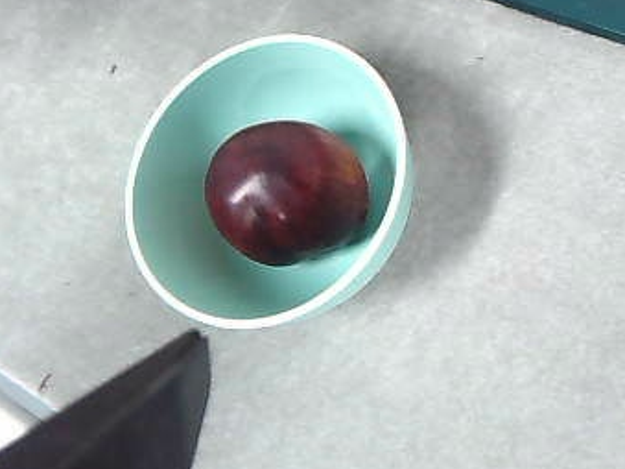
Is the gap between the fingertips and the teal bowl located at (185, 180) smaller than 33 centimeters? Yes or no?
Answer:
Yes.
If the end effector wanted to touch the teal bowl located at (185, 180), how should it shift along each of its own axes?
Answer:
Left 11.2 centimeters, down 7.0 centimeters and forward 23.2 centimeters.
